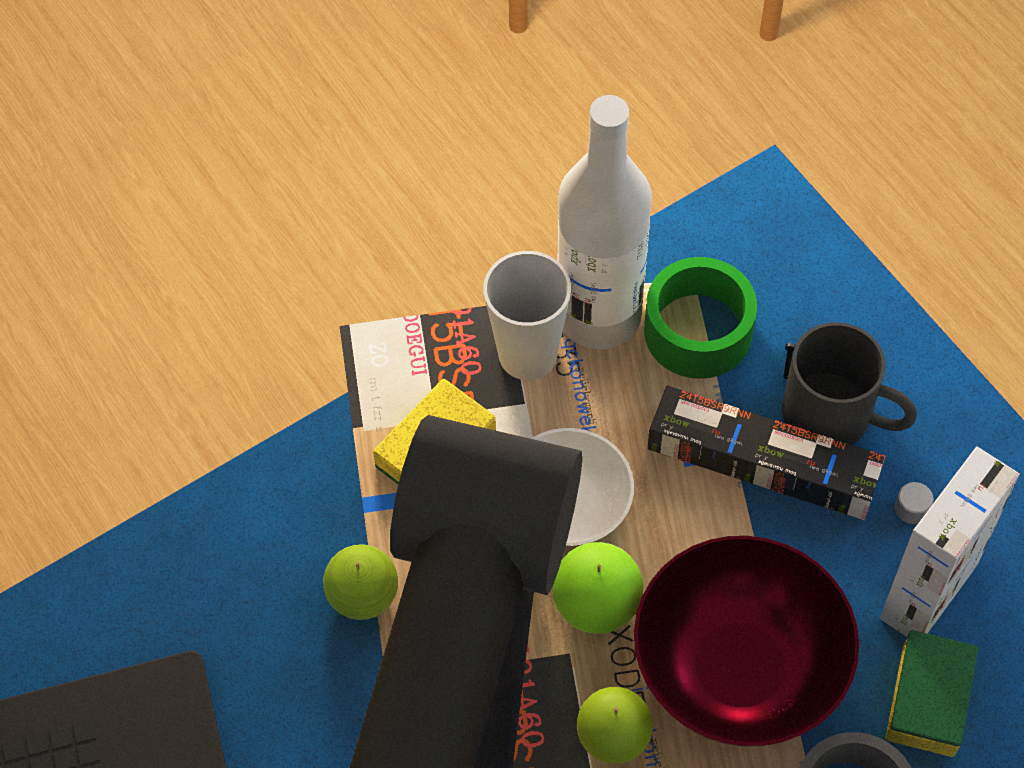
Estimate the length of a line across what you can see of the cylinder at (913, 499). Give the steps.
True span ≈ 3.4 cm
Opposite edges: (900, 518), (924, 486)
Span in pixels = √((924 - 900)² + (518 - 486)²) = 40 px
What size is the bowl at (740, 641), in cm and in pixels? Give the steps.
True span ≈ 17.7 cm
Opposite edges: (634, 641), (858, 641)
Span in pixels = 858 - 634 = 224 px
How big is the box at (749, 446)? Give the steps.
True span ≈ 19.3 cm
Opposite edges: (654, 416), (874, 487)
Span in pixels = √((874 - 654)² + (487 - 416)²) = 231 px
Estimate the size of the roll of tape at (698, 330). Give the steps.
True span ≈ 10.7 cm
Opposite edges: (693, 377), (707, 257)
Span in pixels = √((707 - 693)² + (377 - 257)²) = 121 px
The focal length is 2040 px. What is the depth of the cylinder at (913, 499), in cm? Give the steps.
Distance = focal length · true span / span in pixels = 2040 · 3.4 / 40 = 173.4 cm
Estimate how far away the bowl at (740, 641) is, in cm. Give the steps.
Distance = focal length · true span / span in pixels = 2040 · 17.7 / 224 = 161.2 cm
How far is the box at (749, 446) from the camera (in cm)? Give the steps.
Distance = focal length · true span / span in pixels = 2040 · 19.3 / 231 = 170.4 cm
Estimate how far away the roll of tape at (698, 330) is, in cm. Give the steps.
Distance = focal length · true span / span in pixels = 2040 · 10.7 / 121 = 180.4 cm
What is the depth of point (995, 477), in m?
1.549
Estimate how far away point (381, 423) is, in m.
1.773
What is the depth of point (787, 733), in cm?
159.2
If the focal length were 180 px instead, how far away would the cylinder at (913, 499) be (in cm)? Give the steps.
Distance = focal length · true span / span in pixels = 180 · 3.4 / 40 = 15.3 cm
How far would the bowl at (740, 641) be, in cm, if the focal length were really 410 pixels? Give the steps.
Distance = focal length · true span / span in pixels = 410 · 17.7 / 224 = 32.4 cm
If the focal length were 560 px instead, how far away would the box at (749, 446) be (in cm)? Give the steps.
Distance = focal length · true span / span in pixels = 560 · 19.3 / 231 = 46.8 cm
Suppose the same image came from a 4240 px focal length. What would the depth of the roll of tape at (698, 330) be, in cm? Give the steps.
Distance = focal length · true span / span in pixels = 4240 · 10.7 / 121 = 374.9 cm
